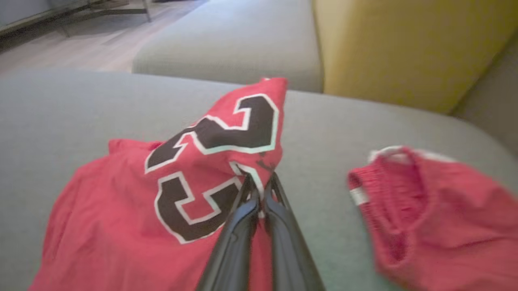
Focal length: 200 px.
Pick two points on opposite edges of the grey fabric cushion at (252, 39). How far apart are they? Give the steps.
Actual size ≈ 48.5 cm
Opposite edges: (163, 31), (318, 46)
Size in the image = √((318 − 163)² + (46 − 31)²) = 156 px
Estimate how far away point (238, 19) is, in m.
0.70
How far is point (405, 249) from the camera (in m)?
0.14
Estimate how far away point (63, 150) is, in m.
0.24
